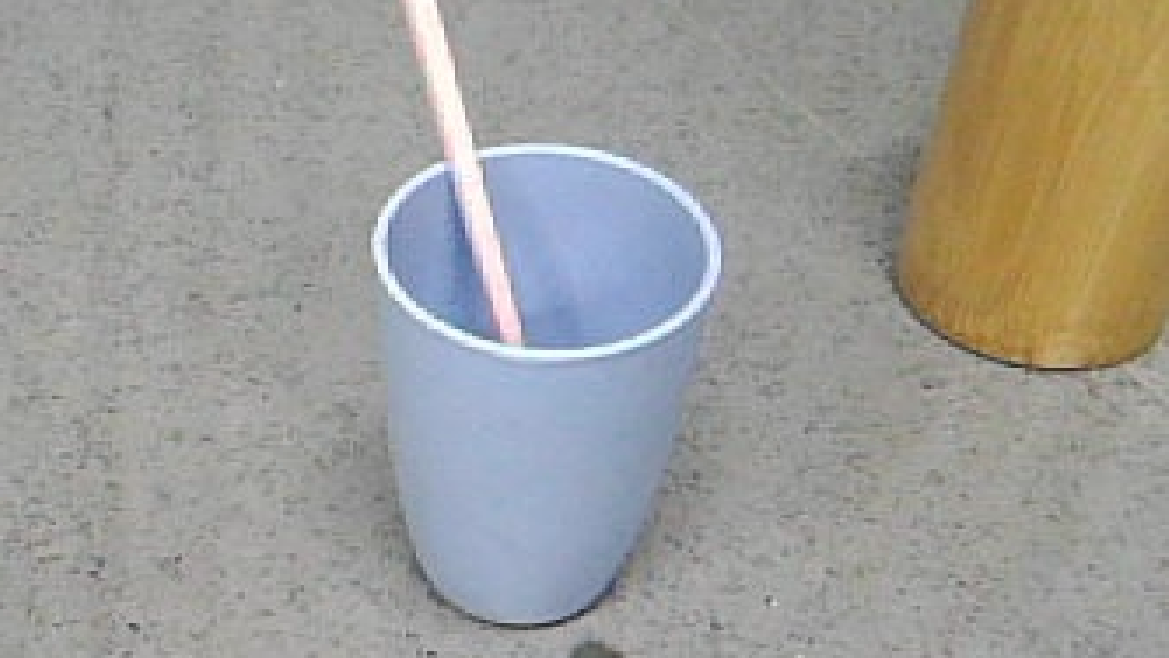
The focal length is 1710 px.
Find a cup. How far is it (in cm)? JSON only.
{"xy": [530, 449], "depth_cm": 38.2}
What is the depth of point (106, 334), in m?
0.530
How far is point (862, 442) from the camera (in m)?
0.491
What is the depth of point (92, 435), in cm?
49.7
